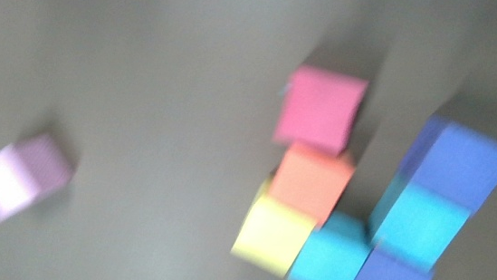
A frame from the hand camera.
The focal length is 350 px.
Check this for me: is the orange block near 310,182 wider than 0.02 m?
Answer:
yes
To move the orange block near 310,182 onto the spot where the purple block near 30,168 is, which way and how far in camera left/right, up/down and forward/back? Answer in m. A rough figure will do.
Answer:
0.29 left, then 0.01 up, then 0.07 forward
